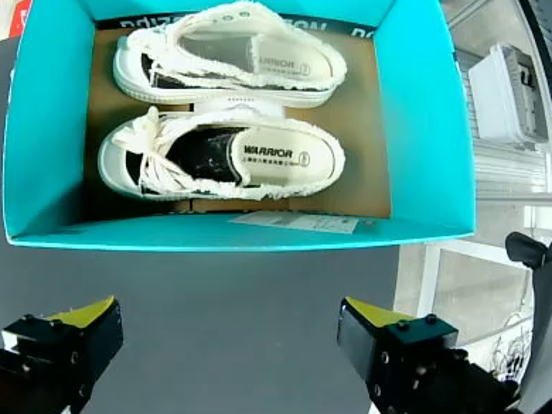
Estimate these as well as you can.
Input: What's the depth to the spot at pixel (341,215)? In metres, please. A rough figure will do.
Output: 0.33m.
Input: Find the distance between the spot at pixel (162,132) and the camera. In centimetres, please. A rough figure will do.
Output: 25cm.
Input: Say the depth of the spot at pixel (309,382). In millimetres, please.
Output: 369mm.
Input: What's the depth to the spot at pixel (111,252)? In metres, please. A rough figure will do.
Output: 0.33m.
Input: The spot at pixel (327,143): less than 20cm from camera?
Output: No.
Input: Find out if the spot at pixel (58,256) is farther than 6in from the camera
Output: Yes.
